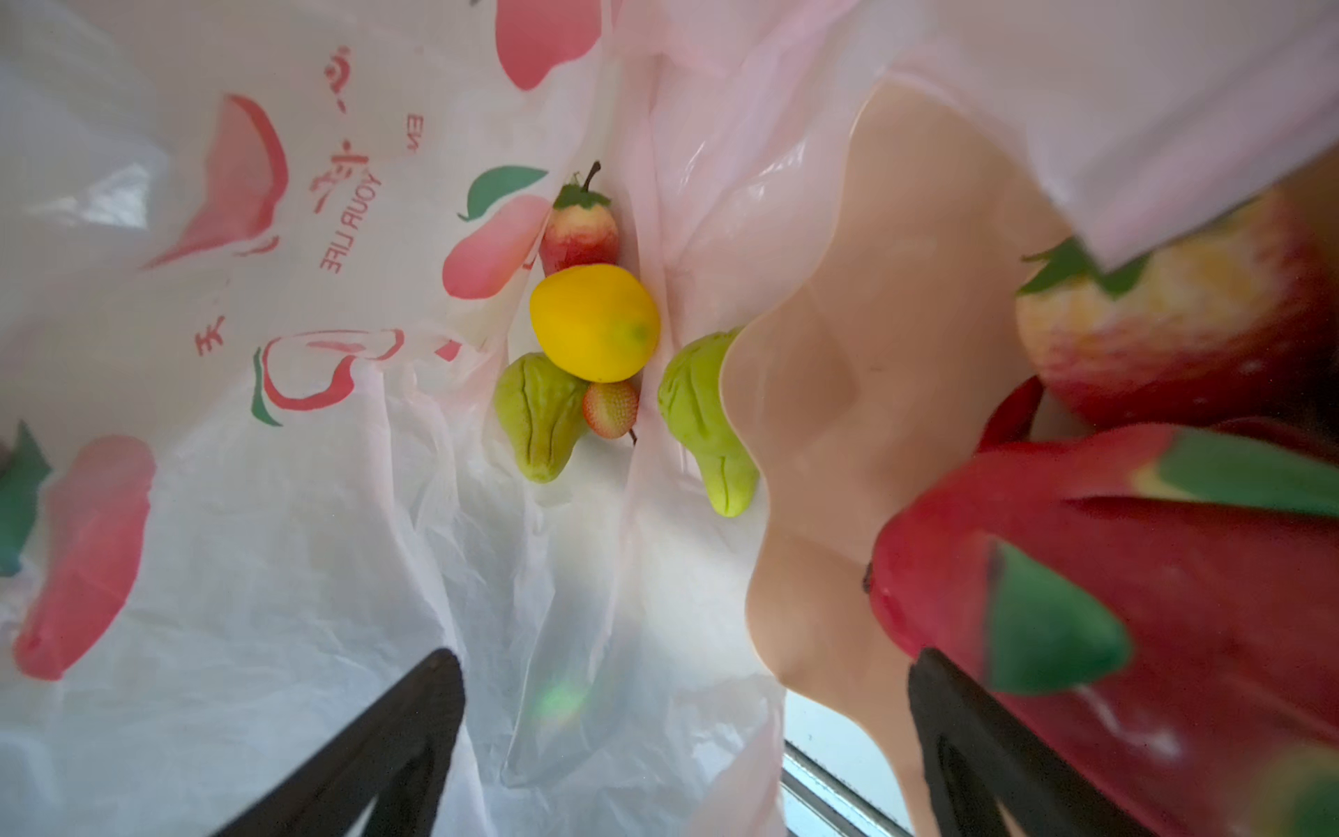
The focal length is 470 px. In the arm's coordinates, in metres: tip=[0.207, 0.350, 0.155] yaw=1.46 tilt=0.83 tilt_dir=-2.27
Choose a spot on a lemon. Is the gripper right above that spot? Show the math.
Lemon: pixel (593, 323)
Spot straight below the gripper: (904, 518)
Gap right in the image ≈ -0.148 m
Gap up in the image ≈ 0.087 m
Image right, in the arm's axes = (cos(yaw), sin(yaw)) = (cos(1.46), sin(1.46)) = (0.111, 0.994)
Image up, in the arm's axes = (-sin(yaw), cos(yaw)) = (-0.994, 0.111)
Move = gap right × image right + gap up × image up = -0.148 × (0.111, 0.994) + 0.087 × (-0.994, 0.111) = (-0.103, -0.137) m
Target = tip + move = (0.207, 0.350) + (-0.103, -0.137) = (0.104, 0.213) m
Distance to move = √((-0.103)² + (-0.137)²) = 0.171 m
Lined up (within 0.02 m)? 0.171 ≥ 0.02, so no
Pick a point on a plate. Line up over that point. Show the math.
Plate: pixel (834, 363)
Spot straight below the gripper: (904, 518)
Gap right in the image ≈ -0.014 m
Gap up in the image ≈ 0.063 m
Image right, in the arm's axes = (cos(yaw), sin(yaw)) = (cos(1.46), sin(1.46)) = (0.111, 0.994)
Image up, in the arm's axes = (-sin(yaw), cos(yaw)) = (-0.994, 0.111)
Move = gap right × image right + gap up × image up = -0.014 × (0.111, 0.994) + 0.063 × (-0.994, 0.111) = (-0.064, -0.007) m
Target = tip + move = (0.207, 0.350) + (-0.064, -0.007) = (0.143, 0.343) m
Distance to move = √((-0.064)² + (-0.007)²) = 0.064 m
Already lined up (within 0.02 m)? 0.064 ≥ 0.02, so no
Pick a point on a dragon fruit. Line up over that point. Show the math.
Dragon fruit: pixel (1086, 579)
Spot straight below the gripper: (904, 518)
Gap right in the image ≈ 0.061 m
Gap up in the image ≈ 0.020 m (as if seen from straight overhead; perspective puts the point's pixel below the landing spot)
Image right, in the arm's axes = (cos(yaw), sin(yaw)) = (cos(1.46), sin(1.46)) = (0.111, 0.994)
Image up, in the arm's axes = (-sin(yaw), cos(yaw)) = (-0.994, 0.111)
Move = gap right × image right + gap up × image up = 0.061 × (0.111, 0.994) + 0.020 × (-0.994, 0.111) = (-0.013, 0.063) m
Target = tip + move = (0.207, 0.350) + (-0.013, 0.063) = (0.194, 0.413) m
Distance to move = √((-0.013)² + 0.063²) = 0.064 m
Already lined up (within 0.02 m)? 0.064 ≥ 0.02, so no
